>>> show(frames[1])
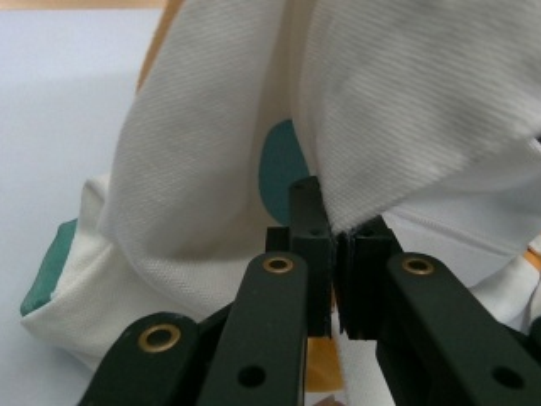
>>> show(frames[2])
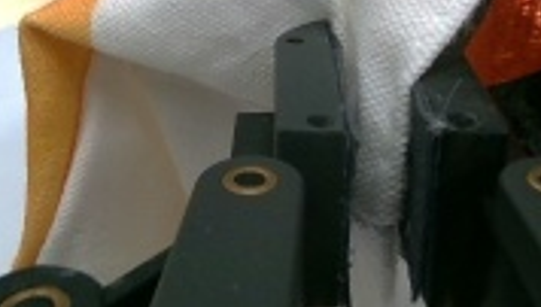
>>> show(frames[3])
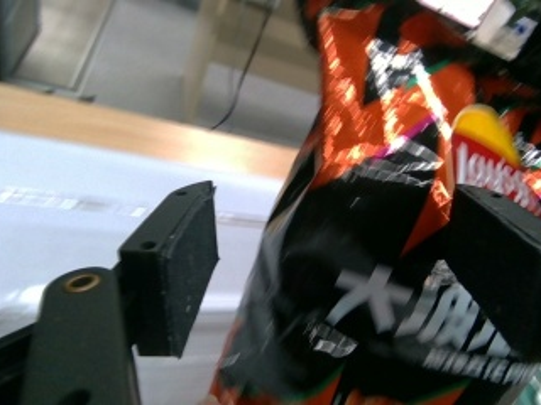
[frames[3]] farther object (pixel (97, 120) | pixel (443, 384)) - pixel (97, 120)
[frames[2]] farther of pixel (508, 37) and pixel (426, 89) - pixel (508, 37)
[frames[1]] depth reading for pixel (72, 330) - 13.3 centimeters
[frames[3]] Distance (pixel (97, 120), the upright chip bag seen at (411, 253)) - 33.6 centimeters
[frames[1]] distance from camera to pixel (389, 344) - 7.6 centimeters
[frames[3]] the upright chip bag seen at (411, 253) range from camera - 10.6 centimeters
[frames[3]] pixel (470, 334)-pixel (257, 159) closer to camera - pixel (470, 334)
